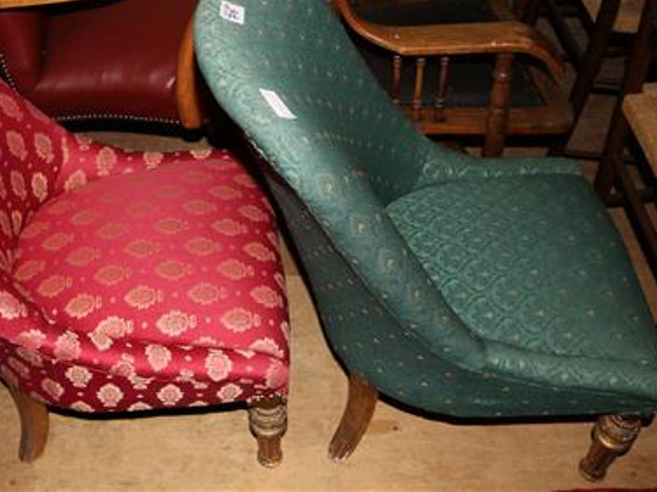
Prompt: what is distance of the spot at (240, 289) to the camera
[m] Round it. Tell me briefly.
Response: Depth: 1.8m.

Prompt: Using depth, how far is the spot at (522, 270) from the chair backrest at (328, 158) in m? Round it. Tell me briefly.
Response: It comes to 0.5m.

Prompt: Which is more close to camera, the chair backrest at (328, 158) or the chair seat cushion at (162, 281)? Tell me briefly.
Response: The chair backrest sits closer.

Prompt: Let me know the depth of the spot at (522, 270). [m] Round it. Tell me briefly.
Response: Maybe 1.7m.

Prompt: What's the camera's distance to the spot at (98, 20) in m? Round it. Tell me briefly.
Response: 2.3m from the camera.

Prompt: Would the spot at (149, 207) be more than 4m from the camera in this shot?
Response: no

